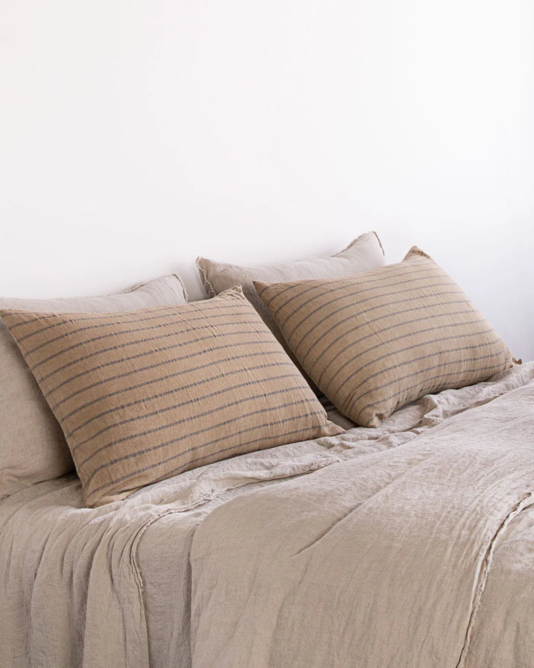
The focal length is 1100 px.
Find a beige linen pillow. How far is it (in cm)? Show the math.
Pixel: (386, 334)
Opposite edges: (276, 323), (509, 351)
Span in the image = √((509 − 276)² + (351 − 323)²) = 235 px
True span ≈ 62.0 cm
Distance = focal length × true span ÷ span in the image = 1100 × 62.0 ÷ 235 = 290.2 cm
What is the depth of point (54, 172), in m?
2.829
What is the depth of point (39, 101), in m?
2.788
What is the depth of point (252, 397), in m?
2.564
